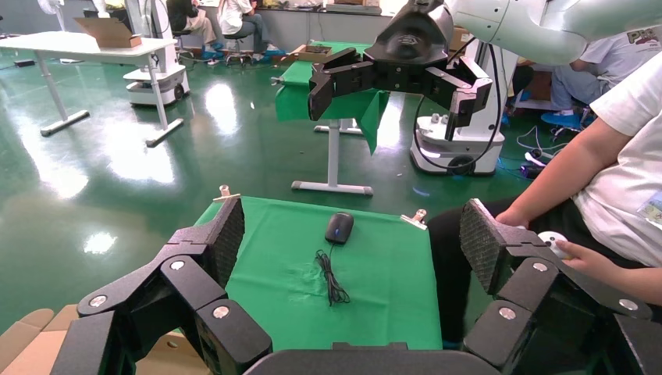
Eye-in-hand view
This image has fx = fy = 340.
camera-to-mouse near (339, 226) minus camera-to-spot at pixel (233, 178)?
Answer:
approx. -5.1 ft
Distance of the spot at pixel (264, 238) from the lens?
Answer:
approx. 2.7 ft
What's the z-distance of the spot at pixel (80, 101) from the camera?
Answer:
approx. 11.0 ft
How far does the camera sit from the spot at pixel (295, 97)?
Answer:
approx. 5.7 ft
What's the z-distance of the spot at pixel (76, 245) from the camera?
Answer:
approx. 5.8 ft
